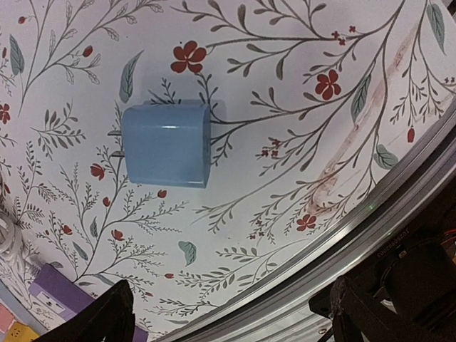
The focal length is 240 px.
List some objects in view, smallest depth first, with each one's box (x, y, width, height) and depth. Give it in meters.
1. blue plastic block: [121, 101, 90, 87]; 0.112 m
2. purple block: [29, 264, 119, 78]; 0.197 m

